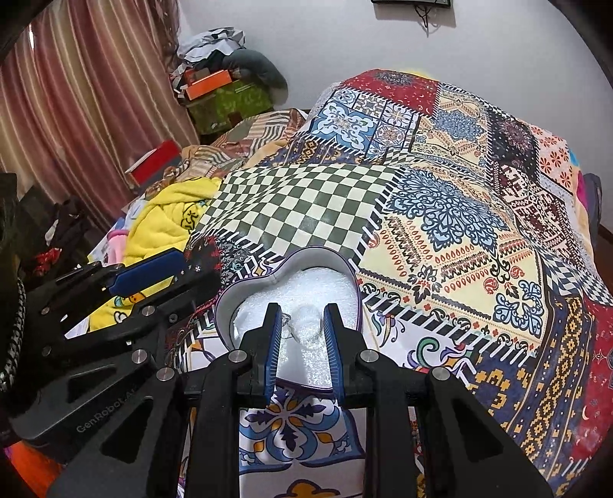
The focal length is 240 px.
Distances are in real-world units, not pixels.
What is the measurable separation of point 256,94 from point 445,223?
1.61 meters

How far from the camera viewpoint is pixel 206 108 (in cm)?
124.0

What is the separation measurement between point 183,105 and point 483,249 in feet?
5.94

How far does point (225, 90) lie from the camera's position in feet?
3.74

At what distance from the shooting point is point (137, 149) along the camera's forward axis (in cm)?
128.9

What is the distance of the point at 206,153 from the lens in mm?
788

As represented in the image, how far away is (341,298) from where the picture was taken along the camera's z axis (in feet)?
0.51

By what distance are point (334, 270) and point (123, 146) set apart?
178.9cm

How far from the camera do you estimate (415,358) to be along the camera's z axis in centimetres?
13.9

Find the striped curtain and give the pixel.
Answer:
[77,95]

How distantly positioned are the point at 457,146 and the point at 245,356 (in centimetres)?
51.3

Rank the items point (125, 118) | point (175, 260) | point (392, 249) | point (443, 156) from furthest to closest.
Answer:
1. point (125, 118)
2. point (443, 156)
3. point (392, 249)
4. point (175, 260)

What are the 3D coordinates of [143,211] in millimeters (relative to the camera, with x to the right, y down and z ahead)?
(-329, -88, 416)

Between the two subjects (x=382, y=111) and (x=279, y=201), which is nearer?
(x=279, y=201)

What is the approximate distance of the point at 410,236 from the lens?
6.89 inches

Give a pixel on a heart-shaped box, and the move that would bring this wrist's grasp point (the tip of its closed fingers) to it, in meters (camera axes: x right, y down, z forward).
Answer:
[347, 271], offset (0.032, -0.025, 0.029)

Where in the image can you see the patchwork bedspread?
(459, 191)

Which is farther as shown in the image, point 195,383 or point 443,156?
point 443,156

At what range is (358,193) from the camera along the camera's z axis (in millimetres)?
209

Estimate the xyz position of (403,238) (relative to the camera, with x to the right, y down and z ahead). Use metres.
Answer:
(0.083, -0.012, 0.176)
